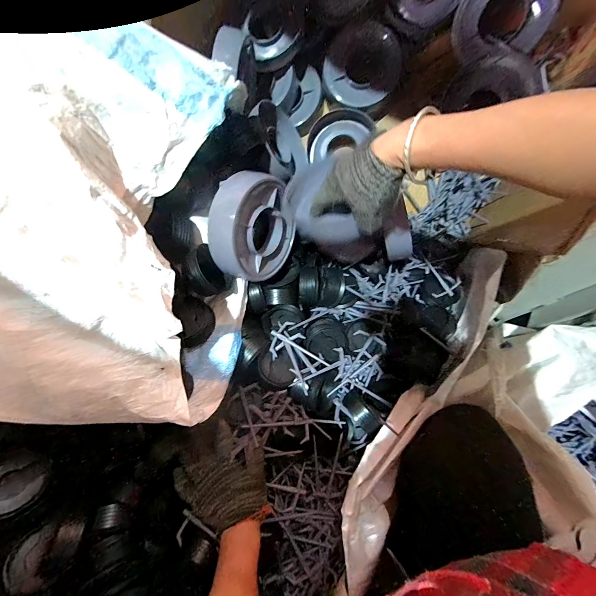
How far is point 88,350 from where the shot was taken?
0.964ft

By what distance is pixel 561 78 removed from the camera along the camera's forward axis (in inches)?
20.23

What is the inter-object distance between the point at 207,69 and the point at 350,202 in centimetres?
28.0

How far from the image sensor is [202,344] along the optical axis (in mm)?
430

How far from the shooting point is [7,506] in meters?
0.368

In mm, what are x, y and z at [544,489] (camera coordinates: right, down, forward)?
(324, 252, 372)

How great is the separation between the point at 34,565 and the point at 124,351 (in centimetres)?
31.3

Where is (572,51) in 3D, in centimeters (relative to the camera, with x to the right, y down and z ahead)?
(50.8, -45.6, 52.3)

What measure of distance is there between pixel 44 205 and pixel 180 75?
22.3 cm

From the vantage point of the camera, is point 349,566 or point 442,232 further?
point 442,232

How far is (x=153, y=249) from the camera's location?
32.8cm

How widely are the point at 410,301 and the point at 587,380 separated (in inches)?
11.31

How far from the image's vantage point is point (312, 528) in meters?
0.469

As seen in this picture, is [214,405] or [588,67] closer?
[214,405]

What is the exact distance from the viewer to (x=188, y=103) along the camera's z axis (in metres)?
0.358

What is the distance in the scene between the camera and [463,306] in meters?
0.583

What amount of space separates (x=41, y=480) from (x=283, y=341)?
15.42 inches

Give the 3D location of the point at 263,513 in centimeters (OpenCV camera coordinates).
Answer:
(-5.1, 31.9, 41.9)

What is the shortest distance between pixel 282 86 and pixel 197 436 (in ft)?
2.312

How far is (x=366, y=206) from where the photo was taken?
1.011 ft

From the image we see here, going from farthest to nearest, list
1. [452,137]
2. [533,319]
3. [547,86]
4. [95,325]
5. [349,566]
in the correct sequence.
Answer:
1. [533,319]
2. [547,86]
3. [349,566]
4. [95,325]
5. [452,137]

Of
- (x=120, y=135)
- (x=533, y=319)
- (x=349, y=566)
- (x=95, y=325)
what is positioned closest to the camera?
(x=95, y=325)

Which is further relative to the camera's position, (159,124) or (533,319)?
(533,319)
